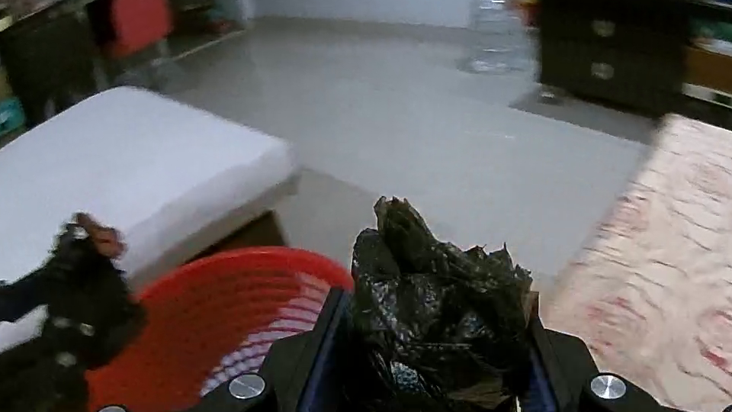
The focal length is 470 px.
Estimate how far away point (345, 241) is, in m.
1.122
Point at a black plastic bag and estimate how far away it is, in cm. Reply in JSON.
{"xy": [438, 352], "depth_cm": 9.0}
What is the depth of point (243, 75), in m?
2.442
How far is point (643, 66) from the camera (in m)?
1.304
